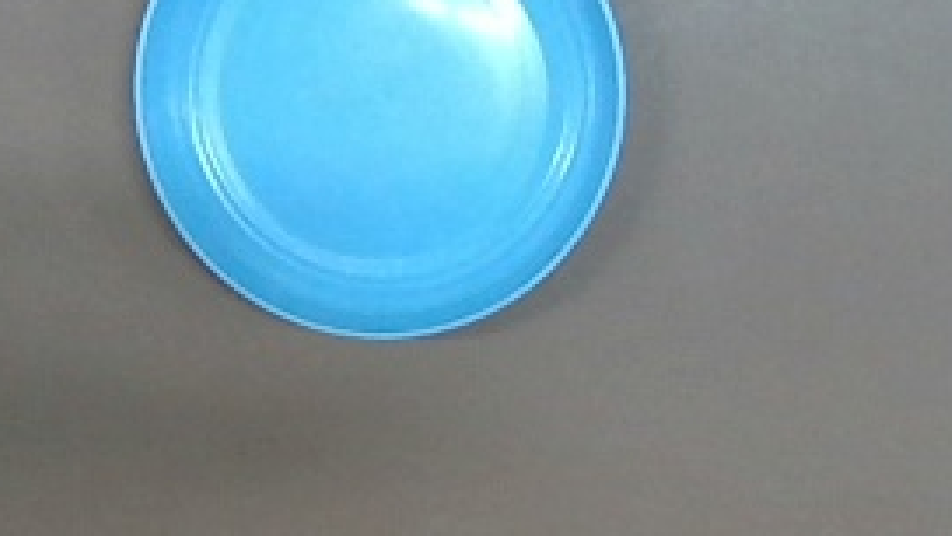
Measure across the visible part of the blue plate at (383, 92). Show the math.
Actual span ≈ 19.7 cm
Opposite edges: (138, 91), (624, 91)
Span in pixels = 624 - 138 = 486 px
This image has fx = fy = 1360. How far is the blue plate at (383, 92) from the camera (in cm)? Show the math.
Depth = focal length × actual span / span in pixels = 1360 × 19.7 / 486 = 55.1 cm
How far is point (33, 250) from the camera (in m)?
0.585
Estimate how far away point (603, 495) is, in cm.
60.1
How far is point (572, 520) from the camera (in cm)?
60.4
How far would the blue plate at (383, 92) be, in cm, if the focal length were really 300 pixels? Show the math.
Depth = focal length × actual span / span in pixels = 300 × 19.7 / 486 = 12.2 cm
